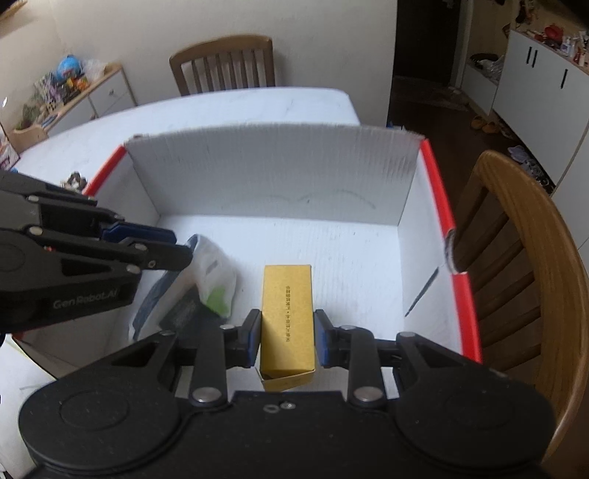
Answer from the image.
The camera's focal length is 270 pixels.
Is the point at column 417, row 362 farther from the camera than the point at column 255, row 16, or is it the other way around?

The point at column 255, row 16 is the more distant one.

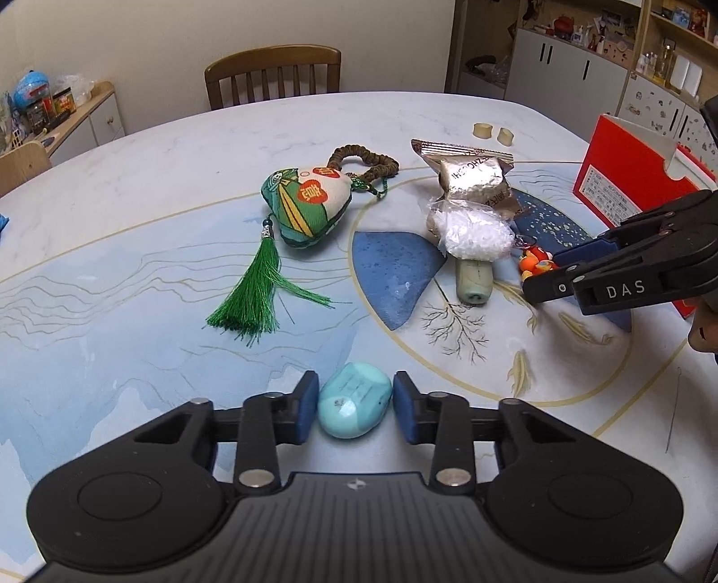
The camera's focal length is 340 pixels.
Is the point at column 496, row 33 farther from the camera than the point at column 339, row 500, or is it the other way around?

The point at column 496, row 33 is the more distant one.

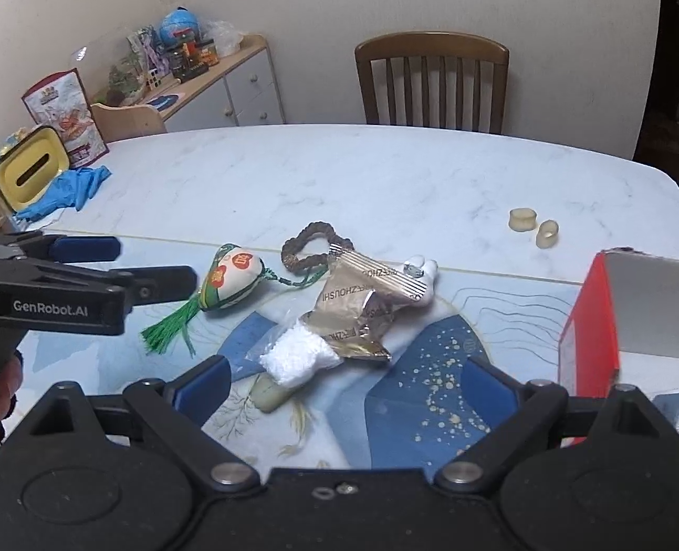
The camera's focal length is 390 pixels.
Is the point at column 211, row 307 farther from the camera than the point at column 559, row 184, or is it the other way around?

The point at column 559, row 184 is the more distant one.

